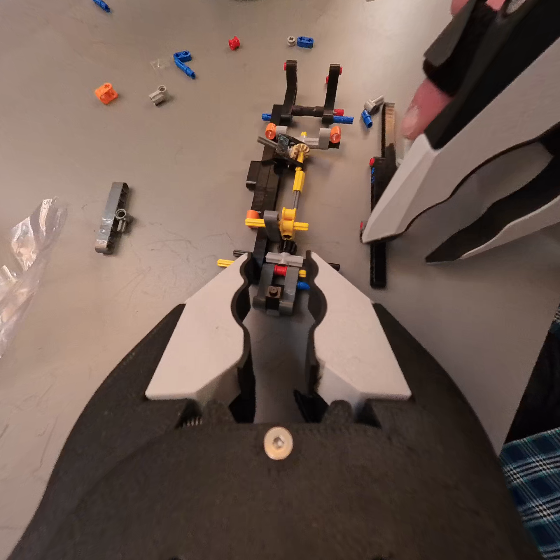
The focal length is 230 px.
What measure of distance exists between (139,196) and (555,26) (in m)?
0.211

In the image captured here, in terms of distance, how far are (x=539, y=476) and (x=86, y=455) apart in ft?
0.901

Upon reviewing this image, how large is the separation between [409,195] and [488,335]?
112 millimetres

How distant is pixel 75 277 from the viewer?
0.519 feet

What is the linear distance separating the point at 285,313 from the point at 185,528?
0.105 m

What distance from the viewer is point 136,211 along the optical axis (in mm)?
172

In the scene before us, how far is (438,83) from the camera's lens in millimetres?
97

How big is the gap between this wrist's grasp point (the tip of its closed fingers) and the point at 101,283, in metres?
0.121

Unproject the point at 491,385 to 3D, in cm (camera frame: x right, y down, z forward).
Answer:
(12.7, 6.3, 14.1)

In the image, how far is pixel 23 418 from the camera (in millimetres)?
134

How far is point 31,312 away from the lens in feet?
0.496

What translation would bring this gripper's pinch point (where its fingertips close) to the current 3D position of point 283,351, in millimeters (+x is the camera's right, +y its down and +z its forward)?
(2, 60, -6)

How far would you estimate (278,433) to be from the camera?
0.051 metres

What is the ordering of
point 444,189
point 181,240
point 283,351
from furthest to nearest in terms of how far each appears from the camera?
point 181,240, point 283,351, point 444,189

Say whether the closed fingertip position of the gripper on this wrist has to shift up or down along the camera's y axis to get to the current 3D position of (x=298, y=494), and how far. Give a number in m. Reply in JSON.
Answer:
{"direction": "down", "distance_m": 0.054}

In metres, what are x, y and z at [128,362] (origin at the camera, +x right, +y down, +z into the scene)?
(-0.045, 0.025, 0.070)

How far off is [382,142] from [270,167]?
0.312ft

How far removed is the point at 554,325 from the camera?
0.180 metres

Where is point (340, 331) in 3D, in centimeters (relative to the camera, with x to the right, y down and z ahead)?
(2.1, 1.8, 8.1)

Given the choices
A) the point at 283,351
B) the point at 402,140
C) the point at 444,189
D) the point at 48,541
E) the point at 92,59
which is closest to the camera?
the point at 48,541

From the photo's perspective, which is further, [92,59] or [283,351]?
[92,59]

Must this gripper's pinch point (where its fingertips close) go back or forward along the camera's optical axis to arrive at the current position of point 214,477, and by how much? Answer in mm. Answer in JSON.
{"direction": "back", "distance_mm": 107}

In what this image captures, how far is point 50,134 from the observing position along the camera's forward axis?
191 mm

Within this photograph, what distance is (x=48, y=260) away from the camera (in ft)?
0.529

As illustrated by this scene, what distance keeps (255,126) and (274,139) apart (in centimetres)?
2.9

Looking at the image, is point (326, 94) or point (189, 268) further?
point (326, 94)
